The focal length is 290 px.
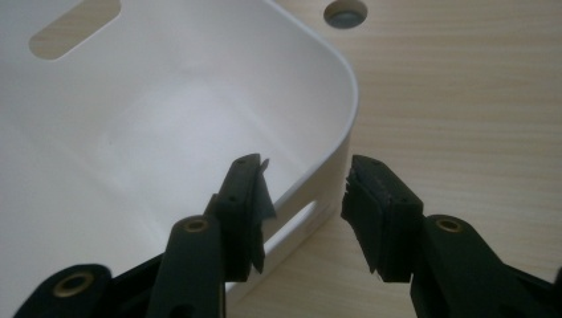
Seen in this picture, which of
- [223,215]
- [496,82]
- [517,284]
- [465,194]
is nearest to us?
[517,284]

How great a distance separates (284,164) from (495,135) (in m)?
0.184

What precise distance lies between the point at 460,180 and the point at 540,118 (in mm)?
90

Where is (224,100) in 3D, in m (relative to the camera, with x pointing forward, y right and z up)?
(0.296, -0.057, 0.060)

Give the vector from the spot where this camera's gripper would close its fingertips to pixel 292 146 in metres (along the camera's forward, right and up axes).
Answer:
(0.148, 0.002, 0.018)

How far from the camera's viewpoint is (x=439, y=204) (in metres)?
0.235

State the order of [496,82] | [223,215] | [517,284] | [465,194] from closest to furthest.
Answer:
[517,284] < [223,215] < [465,194] < [496,82]

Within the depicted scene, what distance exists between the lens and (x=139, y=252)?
9.89 inches

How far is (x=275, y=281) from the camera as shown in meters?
0.235

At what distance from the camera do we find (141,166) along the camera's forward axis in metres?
0.287

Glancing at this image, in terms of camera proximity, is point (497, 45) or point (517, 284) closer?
point (517, 284)

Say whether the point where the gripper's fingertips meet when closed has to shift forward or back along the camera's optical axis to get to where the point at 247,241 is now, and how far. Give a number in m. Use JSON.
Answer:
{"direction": "back", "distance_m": 0.039}

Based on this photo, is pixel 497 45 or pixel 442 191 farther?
pixel 497 45

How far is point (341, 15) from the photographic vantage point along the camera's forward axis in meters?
0.347

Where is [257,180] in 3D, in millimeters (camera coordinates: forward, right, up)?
(87, -7, -7)

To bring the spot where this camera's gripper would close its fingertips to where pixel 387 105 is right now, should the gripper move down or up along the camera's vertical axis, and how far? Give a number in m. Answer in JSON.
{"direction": "up", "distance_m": 0.058}

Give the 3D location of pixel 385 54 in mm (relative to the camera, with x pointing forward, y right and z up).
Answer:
(300, 109, 109)

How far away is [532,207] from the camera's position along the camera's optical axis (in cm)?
22.2

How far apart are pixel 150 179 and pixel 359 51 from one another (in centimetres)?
25.3

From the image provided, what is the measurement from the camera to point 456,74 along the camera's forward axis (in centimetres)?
27.6

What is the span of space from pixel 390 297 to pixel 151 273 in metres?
0.205

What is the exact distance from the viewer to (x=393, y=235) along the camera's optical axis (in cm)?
7.2

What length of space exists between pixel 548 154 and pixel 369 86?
0.514ft

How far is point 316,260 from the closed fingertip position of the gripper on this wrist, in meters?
0.147

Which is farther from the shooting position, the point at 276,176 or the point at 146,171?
the point at 146,171

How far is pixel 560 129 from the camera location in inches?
9.42

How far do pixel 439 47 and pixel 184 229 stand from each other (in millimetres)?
319
